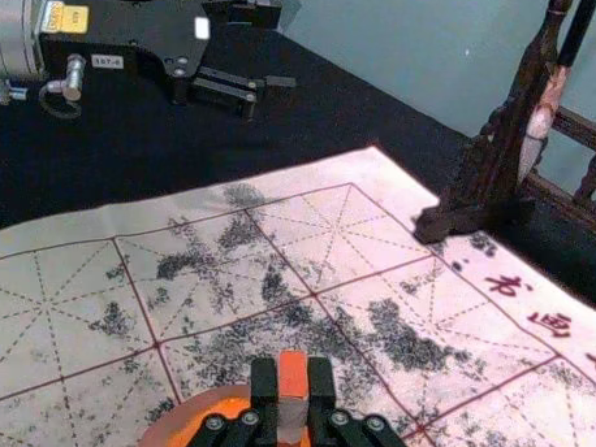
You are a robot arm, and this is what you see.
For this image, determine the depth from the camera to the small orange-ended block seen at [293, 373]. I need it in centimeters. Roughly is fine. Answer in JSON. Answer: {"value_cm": 15}
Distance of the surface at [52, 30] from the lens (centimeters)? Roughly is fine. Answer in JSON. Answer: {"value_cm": 28}
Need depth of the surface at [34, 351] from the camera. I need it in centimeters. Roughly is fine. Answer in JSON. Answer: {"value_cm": 26}
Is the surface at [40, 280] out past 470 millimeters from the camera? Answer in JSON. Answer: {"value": false}
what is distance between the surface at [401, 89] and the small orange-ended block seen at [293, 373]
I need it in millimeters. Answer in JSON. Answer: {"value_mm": 486}
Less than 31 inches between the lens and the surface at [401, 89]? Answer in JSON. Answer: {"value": true}
